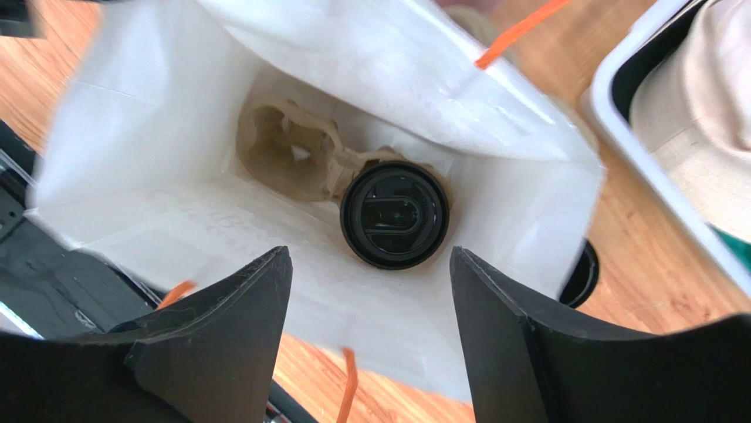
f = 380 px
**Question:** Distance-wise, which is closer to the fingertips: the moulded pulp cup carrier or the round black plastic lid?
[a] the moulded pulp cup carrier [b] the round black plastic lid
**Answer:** b

